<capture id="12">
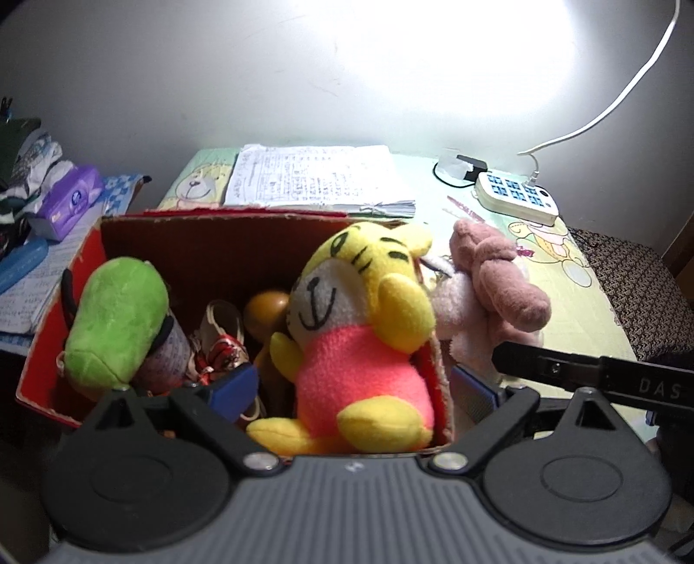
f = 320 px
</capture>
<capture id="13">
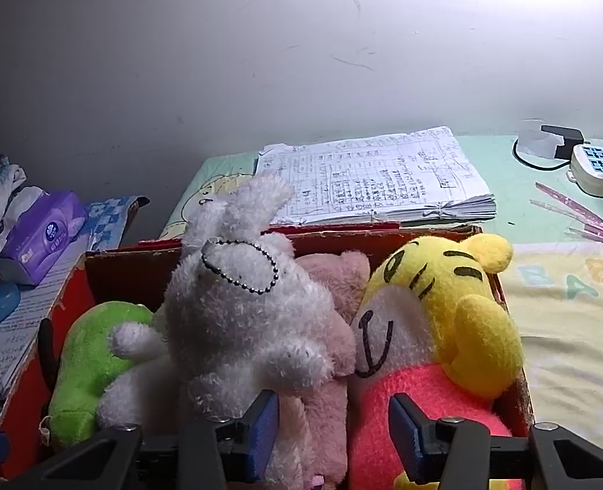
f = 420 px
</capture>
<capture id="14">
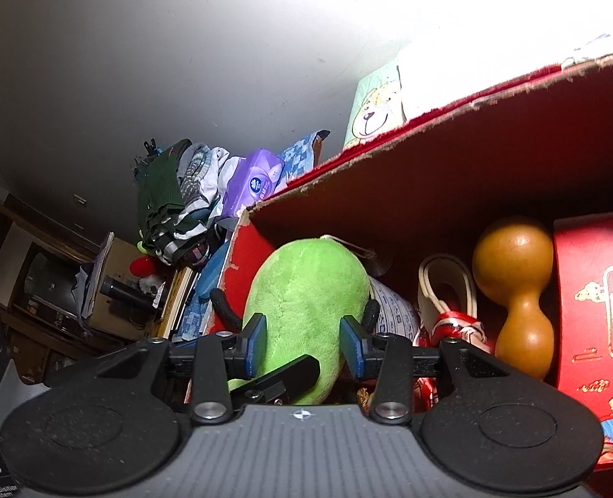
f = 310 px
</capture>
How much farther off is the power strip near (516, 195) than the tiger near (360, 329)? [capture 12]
About 0.341 m further away.

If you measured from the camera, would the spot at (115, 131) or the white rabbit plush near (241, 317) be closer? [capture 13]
The white rabbit plush near (241, 317).

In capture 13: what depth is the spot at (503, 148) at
It's about 0.582 m away.

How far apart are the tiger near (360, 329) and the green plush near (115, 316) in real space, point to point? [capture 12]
I'd say 0.176 m.

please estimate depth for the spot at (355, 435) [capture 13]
Around 0.195 m.

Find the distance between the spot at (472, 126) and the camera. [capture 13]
It's roughly 0.615 m from the lens.

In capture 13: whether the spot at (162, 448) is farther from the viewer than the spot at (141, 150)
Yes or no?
no

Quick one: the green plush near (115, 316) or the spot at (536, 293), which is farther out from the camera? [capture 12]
It's the spot at (536, 293).

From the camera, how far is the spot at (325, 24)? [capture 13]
That's 0.548 m.

